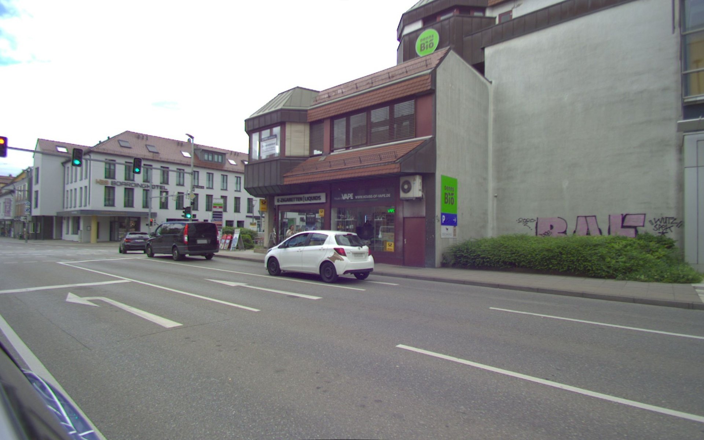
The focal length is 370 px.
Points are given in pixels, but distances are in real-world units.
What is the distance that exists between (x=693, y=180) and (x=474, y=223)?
7.65 m

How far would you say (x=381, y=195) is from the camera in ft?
52.5

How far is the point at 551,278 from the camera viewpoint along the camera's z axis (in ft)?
37.6

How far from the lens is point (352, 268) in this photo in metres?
9.89

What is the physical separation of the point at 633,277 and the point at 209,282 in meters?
12.6

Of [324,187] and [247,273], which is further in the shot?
[324,187]

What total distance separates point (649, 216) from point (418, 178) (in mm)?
9408

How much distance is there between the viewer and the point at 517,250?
42.5 feet

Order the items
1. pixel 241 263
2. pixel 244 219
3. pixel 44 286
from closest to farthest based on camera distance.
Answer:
pixel 44 286, pixel 241 263, pixel 244 219

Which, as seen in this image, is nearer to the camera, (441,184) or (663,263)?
(663,263)

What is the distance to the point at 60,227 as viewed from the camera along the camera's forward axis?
5435 centimetres

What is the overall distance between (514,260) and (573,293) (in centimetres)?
371

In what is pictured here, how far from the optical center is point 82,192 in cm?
4488

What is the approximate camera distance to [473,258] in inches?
537

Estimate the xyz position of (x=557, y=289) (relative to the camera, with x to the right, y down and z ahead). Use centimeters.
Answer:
(550, 180, 956)

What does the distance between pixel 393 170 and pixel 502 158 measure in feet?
24.6

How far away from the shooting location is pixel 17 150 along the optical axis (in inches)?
770

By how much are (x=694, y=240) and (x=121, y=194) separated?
168 ft

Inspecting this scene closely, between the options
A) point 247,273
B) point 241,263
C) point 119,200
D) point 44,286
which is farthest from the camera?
point 119,200

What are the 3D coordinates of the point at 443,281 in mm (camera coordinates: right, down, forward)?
(2994, 1871, 11329)

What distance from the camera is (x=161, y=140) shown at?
5378 cm

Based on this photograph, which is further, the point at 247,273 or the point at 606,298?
the point at 247,273

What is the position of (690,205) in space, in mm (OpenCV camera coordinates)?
(10940, -424, 11643)
